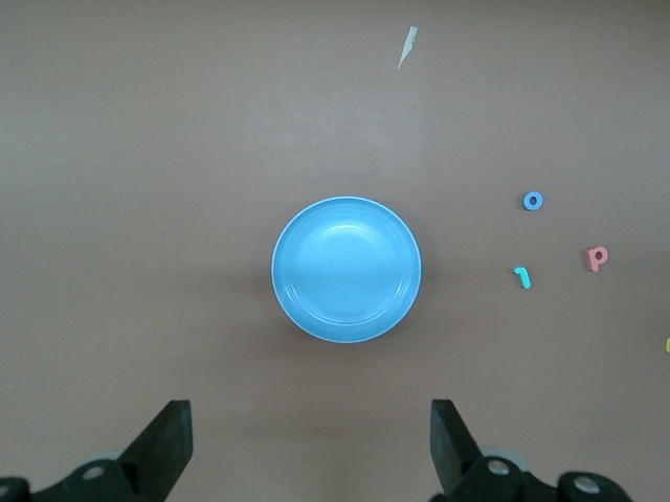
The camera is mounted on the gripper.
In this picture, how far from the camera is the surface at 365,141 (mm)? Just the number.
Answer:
534
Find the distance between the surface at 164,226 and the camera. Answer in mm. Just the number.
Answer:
551
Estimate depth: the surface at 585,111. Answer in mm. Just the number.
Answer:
527
